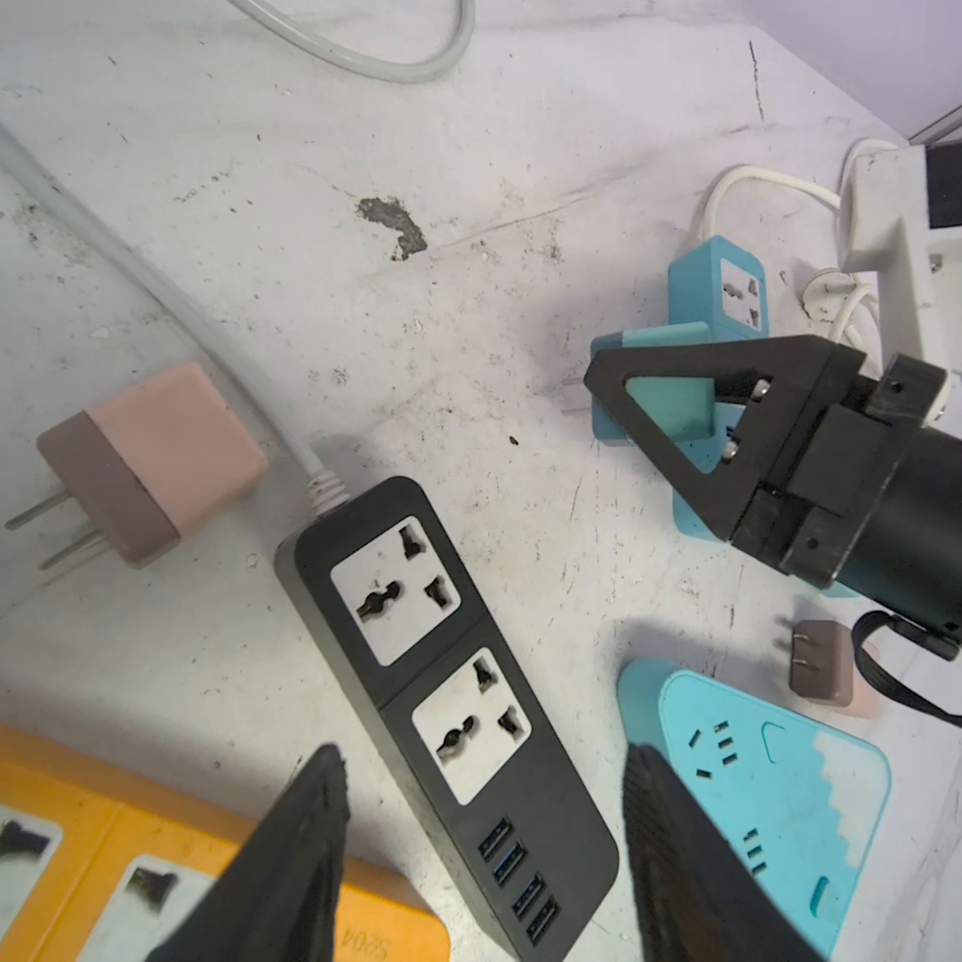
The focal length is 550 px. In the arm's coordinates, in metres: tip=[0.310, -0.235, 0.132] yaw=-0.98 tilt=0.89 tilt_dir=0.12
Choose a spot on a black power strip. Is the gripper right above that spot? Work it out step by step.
Black power strip: at (445, 661)
Spot straight below the gripper: (325, 716)
Error right in the picture ≈ 0.030 m
Error up in the picture ≈ 0.016 m
Picture right, in the arm's axes = (cos(yaw), sin(yaw)) = (cos(-0.98), sin(-0.98)) = (0.557, -0.830)
Picture up, in the arm's axes = (-sin(yaw), cos(yaw)) = (0.830, 0.557)
Move = error right × picture right + error up × picture up = 0.030 × (0.557, -0.830) + 0.016 × (0.830, 0.557) = (0.030, -0.016) m
New position = tip + move = (0.310, -0.235) + (0.030, -0.016) = (0.340, -0.251) m
Distance to move = √(0.030² + (-0.016)²) = 0.034 m
Lined up (within 0.02 m)? 0.034 ≥ 0.02, so no
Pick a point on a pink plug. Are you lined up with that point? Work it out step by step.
Pink plug: at (150, 458)
Spot straight below the gripper: (325, 716)
Error right in the picture ≈ -0.062 m
Error up in the picture ≈ 0.068 m
Picture right, in the arm's axes = (cos(yaw), sin(yaw)) = (cos(-0.98), sin(-0.98)) = (0.557, -0.830)
Picture up, in the arm's axes = (-sin(yaw), cos(yaw)) = (0.830, 0.557)
Move = error right × picture right + error up × picture up = -0.062 × (0.557, -0.830) + 0.068 × (0.830, 0.557) = (0.022, 0.089) m
New position = tip + move = (0.310, -0.235) + (0.022, 0.089) = (0.332, -0.146) m
Distance to move = √(0.022² + 0.089²) = 0.092 m
Lined up (within 0.02 m)? 0.092 ≥ 0.02, so no
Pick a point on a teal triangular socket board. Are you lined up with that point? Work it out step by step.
Teal triangular socket board: at (766, 789)
Spot straight below the gripper: (325, 716)
Error right in the picture ≈ 0.181 m
Error up in the picture ≈ -0.035 m
Picture right, in the arm's axes = (cos(yaw), sin(yaw)) = (cos(-0.98), sin(-0.98)) = (0.557, -0.830)
Picture up, in the arm's axes = (-sin(yaw), cos(yaw)) = (0.830, 0.557)
Move = error right × picture right + error up × picture up = 0.181 × (0.557, -0.830) + (-0.035) × (0.830, 0.557) = (0.072, -0.170) m
New position = tip + move = (0.310, -0.235) + (0.072, -0.170) = (0.382, -0.405) m
Distance to move = √(0.072² + (-0.170)²) = 0.185 m
Lined up (within 0.02 m)? 0.185 ≥ 0.02, so no
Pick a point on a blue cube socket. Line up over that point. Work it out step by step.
Blue cube socket: at (720, 280)
Spot straight below the gripper: (325, 716)
Error right in the picture ≈ 0.190 m
Error up in the picture ≈ 0.202 m
Picture right, in the arm's axes = (cos(yaw), sin(yaw)) = (cos(-0.98), sin(-0.98)) = (0.557, -0.830)
Picture up, in the arm's axes = (-sin(yaw), cos(yaw)) = (0.830, 0.557)
Move = error right × picture right + error up × picture up = 0.190 × (0.557, -0.830) + 0.202 × (0.830, 0.557) = (0.273, -0.045) m
New position = tip + move = (0.310, -0.235) + (0.273, -0.045) = (0.583, -0.280) m
Distance to move = √(0.273² + (-0.045)²) = 0.277 m
Already lined up (within 0.02 m)? 0.277 ≥ 0.02, so no
